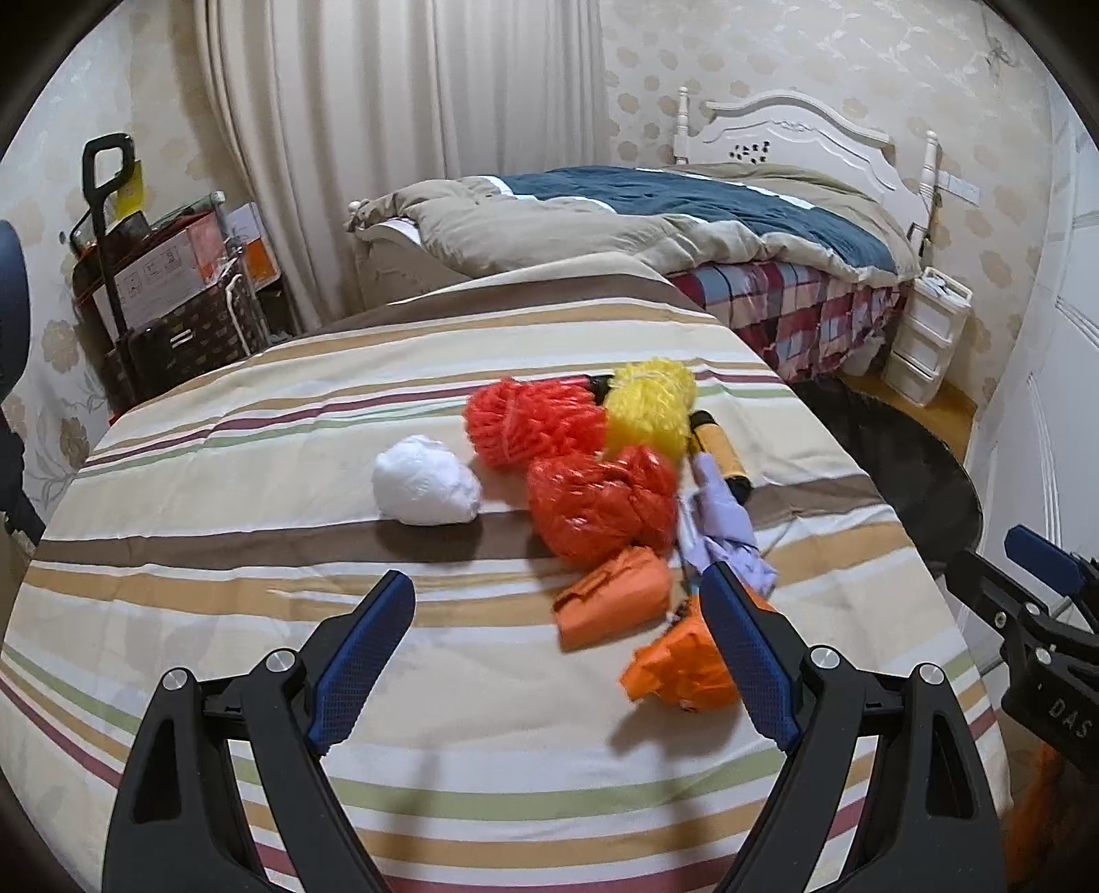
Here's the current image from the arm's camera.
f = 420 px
the red plastic bag at pixel [589, 507] est. width: 42 mm
physical length of the red plastic bag at pixel [589, 507]: 67 mm
more remote of the orange wrapper at pixel [624, 593] and the striped cloth at pixel [219, 525]: The striped cloth
